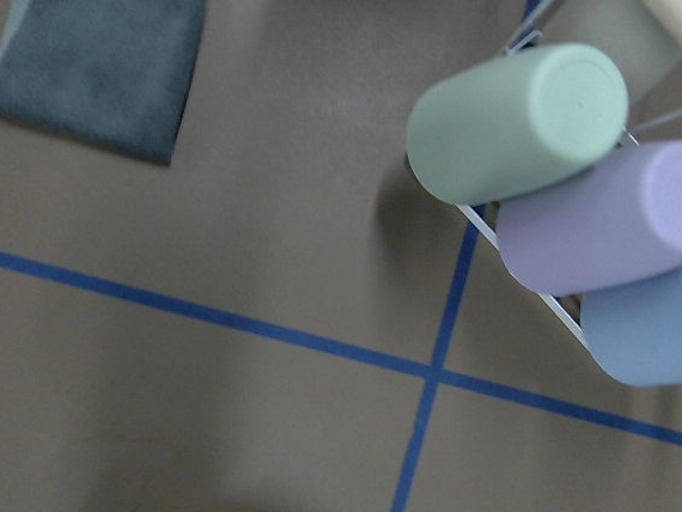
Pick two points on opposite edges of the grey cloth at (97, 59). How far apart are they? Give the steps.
Physical size ~ 12.1 cm
Opposite edges: (4, 35), (189, 83)
Apparent size = sqrt((189 - 4)**2 + (83 - 35)**2) = 191 px
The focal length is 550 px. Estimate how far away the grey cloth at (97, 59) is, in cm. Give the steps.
Distance from the camera = focal length * physical size / apparent size = 550 * 12.1 / 191 = 34.8 cm
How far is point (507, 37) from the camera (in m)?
0.409
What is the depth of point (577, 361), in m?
0.400
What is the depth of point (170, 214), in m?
0.374
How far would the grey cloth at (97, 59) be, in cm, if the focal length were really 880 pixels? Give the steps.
Distance from the camera = focal length * physical size / apparent size = 880 * 12.1 / 191 = 55.7 cm
